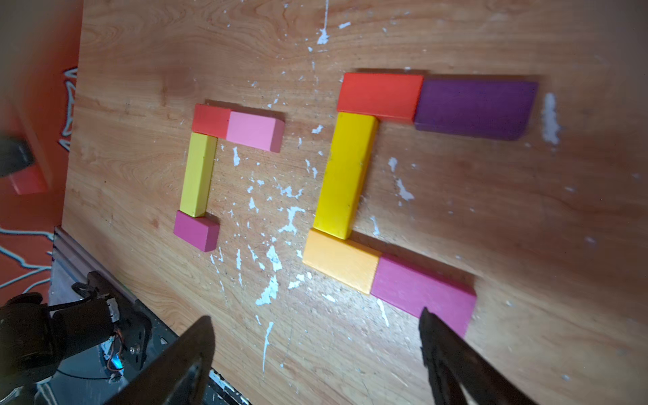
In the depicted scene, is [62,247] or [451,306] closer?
[451,306]

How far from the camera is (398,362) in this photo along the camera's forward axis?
0.171m

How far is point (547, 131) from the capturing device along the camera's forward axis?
13.4 cm

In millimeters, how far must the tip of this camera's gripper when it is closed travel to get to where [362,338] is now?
111

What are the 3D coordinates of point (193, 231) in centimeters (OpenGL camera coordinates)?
(-14.2, -3.6, -26.1)

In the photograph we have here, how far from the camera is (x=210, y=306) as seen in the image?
26.9cm

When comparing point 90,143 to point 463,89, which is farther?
point 90,143

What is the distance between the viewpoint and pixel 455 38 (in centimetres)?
15.6

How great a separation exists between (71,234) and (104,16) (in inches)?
15.78

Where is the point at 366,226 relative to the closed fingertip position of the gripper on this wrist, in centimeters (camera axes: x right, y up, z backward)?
(3.9, 2.9, -8.8)

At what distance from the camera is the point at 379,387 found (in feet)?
0.582

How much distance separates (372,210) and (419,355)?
4.08 inches

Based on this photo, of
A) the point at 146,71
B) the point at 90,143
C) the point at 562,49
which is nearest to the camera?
the point at 562,49

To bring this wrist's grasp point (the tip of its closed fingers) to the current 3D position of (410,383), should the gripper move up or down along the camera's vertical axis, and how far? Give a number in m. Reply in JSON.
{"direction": "down", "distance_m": 0.077}

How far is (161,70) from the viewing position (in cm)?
32.2

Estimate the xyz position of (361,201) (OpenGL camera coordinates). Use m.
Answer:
(0.036, -0.003, -0.185)

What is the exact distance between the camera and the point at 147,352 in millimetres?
329

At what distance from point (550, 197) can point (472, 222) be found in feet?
0.135

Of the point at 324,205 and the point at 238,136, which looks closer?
the point at 324,205

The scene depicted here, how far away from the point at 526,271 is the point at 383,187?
98 millimetres

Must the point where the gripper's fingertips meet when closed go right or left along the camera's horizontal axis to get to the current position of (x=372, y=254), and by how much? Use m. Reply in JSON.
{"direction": "right", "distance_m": 0.040}

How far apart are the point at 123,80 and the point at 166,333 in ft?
1.230

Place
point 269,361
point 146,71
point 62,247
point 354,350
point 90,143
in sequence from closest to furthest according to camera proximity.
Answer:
point 354,350, point 269,361, point 146,71, point 90,143, point 62,247

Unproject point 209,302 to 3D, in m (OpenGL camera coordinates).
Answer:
(-0.128, -0.116, -0.270)

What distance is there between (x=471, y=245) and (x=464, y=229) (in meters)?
0.011

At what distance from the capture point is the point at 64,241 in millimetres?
484

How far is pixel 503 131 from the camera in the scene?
0.435 ft
